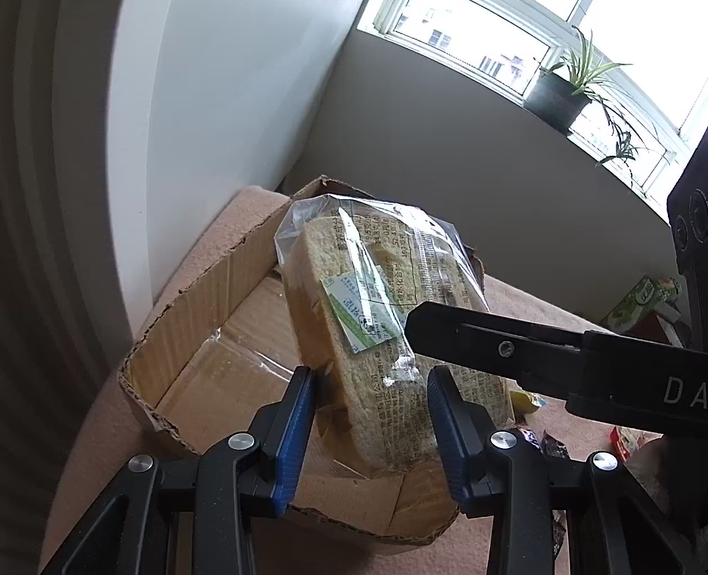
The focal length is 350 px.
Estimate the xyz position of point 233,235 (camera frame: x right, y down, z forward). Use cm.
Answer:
(-11.5, -5.0, 31.5)

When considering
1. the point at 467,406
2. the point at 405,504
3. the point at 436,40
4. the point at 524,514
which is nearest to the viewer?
the point at 524,514

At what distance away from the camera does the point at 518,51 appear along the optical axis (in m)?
1.114

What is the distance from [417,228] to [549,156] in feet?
2.441

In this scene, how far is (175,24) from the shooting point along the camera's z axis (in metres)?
0.115

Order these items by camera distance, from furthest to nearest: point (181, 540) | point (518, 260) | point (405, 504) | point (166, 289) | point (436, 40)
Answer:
1. point (436, 40)
2. point (518, 260)
3. point (166, 289)
4. point (405, 504)
5. point (181, 540)

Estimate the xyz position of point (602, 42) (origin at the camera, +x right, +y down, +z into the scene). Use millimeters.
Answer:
(1108, -1118, 962)

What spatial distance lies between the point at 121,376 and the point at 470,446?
0.139 meters

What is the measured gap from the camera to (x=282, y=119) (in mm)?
437

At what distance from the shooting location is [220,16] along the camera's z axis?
149mm

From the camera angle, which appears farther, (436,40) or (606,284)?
(436,40)

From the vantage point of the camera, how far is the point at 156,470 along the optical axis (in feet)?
0.210

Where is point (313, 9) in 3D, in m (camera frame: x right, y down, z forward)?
(-0.052, -0.320, 0.303)

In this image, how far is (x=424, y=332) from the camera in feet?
0.371

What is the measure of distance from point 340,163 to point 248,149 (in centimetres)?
46.1

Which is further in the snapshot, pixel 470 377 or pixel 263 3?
pixel 263 3

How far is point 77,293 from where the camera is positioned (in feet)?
0.571

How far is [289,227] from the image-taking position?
0.142 m

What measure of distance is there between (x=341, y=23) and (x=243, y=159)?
14.08 inches

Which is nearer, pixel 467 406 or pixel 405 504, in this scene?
pixel 467 406

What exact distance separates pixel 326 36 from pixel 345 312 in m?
0.504

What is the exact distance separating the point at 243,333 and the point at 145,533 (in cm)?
19.2

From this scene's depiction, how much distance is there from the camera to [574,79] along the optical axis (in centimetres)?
57.6
